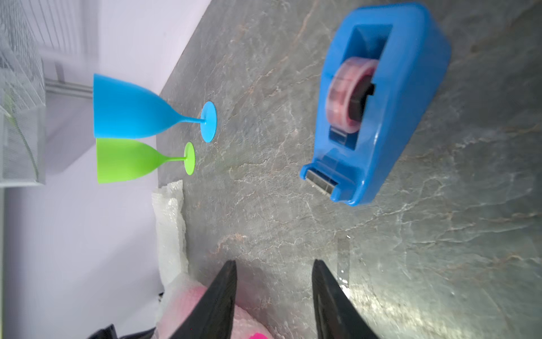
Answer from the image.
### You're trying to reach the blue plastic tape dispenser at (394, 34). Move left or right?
right

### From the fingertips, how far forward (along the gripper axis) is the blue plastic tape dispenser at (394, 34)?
approx. 51mm

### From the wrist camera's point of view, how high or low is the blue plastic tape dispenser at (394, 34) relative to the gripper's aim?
up 100mm

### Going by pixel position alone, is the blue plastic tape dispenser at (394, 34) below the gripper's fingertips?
no

